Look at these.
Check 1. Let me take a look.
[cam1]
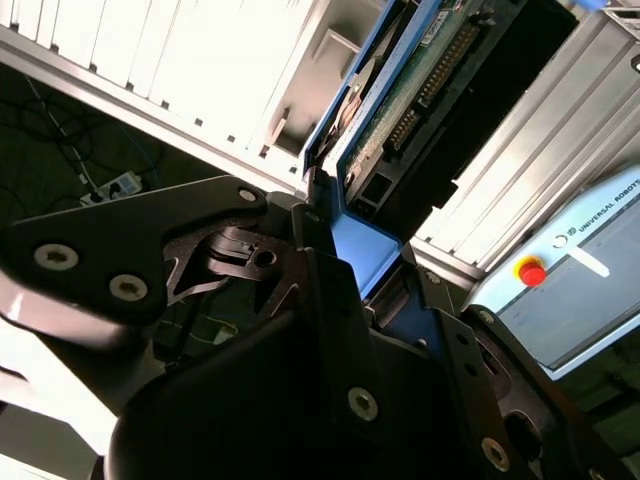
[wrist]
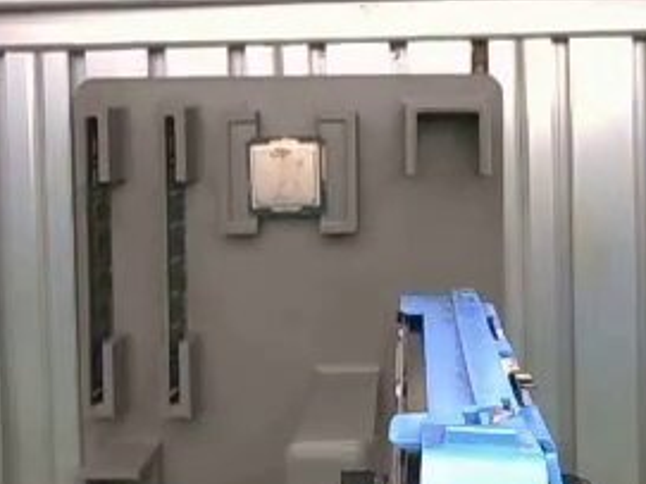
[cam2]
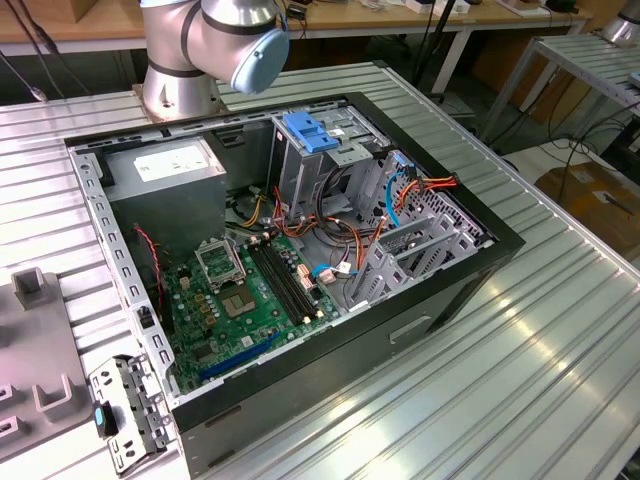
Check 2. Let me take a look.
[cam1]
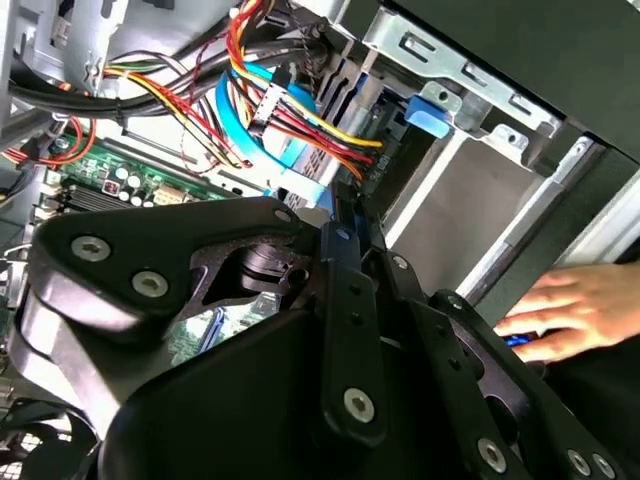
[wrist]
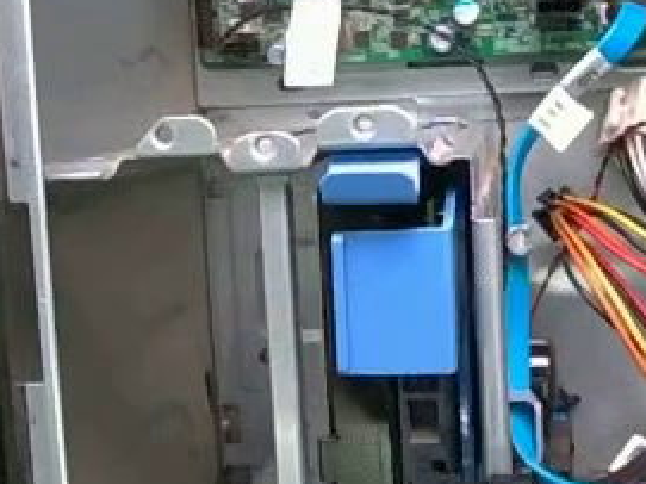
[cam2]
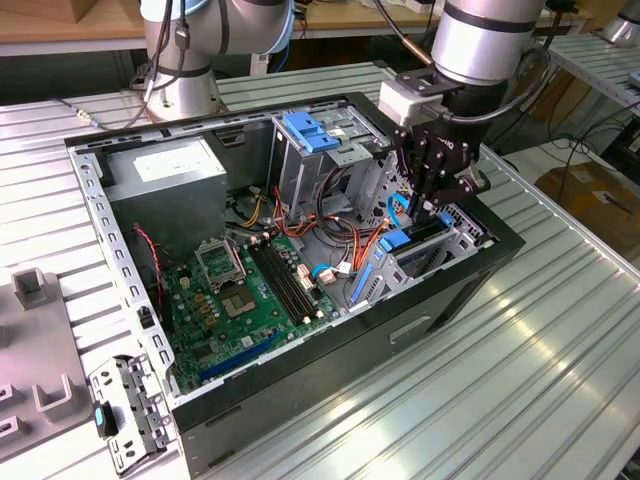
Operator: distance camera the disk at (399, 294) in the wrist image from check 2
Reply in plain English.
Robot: The disk at (399, 294) in the wrist image from check 2 has a depth from the camera of 16.9 centimeters.
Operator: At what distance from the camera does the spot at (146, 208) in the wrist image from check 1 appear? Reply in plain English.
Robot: The z-distance from the camera to the spot at (146, 208) in the wrist image from check 1 is 46.8 centimeters.
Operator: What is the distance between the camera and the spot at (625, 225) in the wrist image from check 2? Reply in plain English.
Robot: The spot at (625, 225) in the wrist image from check 2 sits 24.5 centimeters from the camera.
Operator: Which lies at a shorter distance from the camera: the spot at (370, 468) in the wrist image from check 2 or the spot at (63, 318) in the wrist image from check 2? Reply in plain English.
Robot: For the spot at (370, 468) in the wrist image from check 2 versus the spot at (63, 318) in the wrist image from check 2, closer to the camera is the spot at (370, 468) in the wrist image from check 2.
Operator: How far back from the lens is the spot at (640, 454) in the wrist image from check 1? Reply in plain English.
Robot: The spot at (640, 454) in the wrist image from check 1 lies at roughly 47.1 centimeters from the camera.
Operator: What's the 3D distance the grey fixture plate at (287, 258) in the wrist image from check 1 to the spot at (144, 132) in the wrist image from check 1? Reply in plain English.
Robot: distance from the grey fixture plate at (287, 258) in the wrist image from check 1 to the spot at (144, 132) in the wrist image from check 1 is roughly 9.2 centimeters
